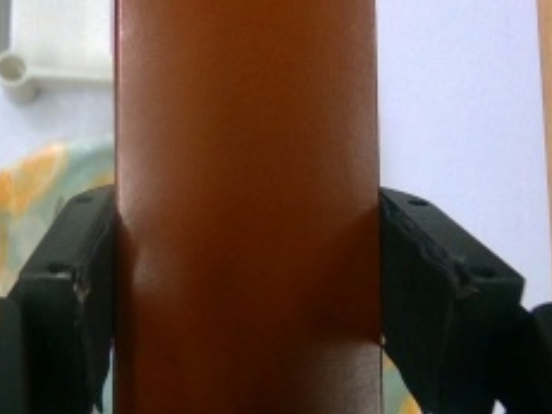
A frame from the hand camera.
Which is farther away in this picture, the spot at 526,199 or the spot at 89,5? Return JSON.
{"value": "spot at 526,199"}

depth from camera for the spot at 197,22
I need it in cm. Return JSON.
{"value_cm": 8.3}

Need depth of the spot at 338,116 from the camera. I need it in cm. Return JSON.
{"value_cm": 8.6}

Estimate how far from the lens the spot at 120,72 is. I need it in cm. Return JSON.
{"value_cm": 8.0}

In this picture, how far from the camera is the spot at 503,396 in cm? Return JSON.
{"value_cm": 7.6}

